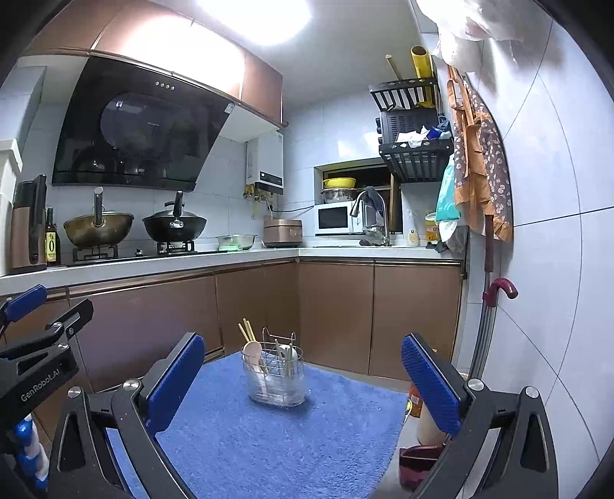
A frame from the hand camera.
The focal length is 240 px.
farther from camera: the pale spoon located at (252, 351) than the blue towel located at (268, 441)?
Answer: yes
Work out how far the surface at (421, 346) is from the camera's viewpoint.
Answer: I'd estimate 9.9 cm.
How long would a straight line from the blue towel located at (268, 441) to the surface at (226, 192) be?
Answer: About 157.9 cm, straight-line.
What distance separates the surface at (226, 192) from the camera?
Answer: It's about 158.3 cm away.
